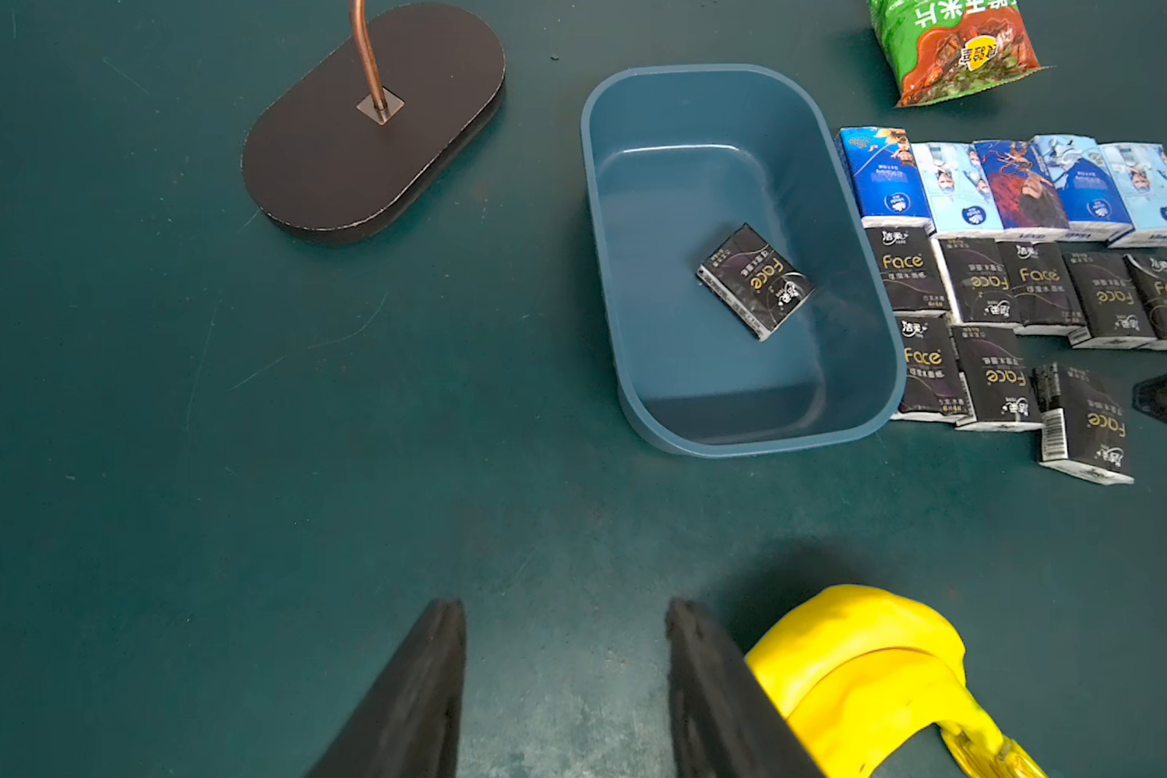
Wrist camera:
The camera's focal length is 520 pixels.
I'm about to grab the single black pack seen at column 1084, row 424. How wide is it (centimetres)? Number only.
5.4
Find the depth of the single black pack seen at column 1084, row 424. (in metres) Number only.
0.327
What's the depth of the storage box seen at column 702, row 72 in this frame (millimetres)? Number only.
349
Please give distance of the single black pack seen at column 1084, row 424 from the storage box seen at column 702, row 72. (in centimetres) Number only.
32.0
